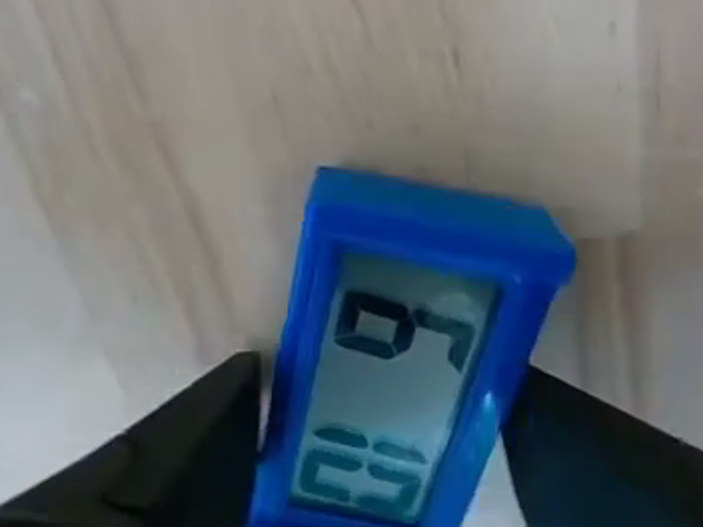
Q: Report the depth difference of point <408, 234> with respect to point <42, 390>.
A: Around -2.4 cm, I think.
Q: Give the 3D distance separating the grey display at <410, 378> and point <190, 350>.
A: About 3.3 cm, straight-line.
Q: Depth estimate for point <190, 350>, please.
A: Point <190, 350> sits about 9.6 cm away.
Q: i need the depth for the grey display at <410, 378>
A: I'd say 8.6 cm.
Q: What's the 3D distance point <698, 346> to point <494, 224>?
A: About 4.0 cm apart.
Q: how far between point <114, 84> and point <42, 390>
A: Roughly 5.0 cm.
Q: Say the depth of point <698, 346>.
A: The depth is 9.5 cm.
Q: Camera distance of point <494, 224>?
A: About 7.8 cm.
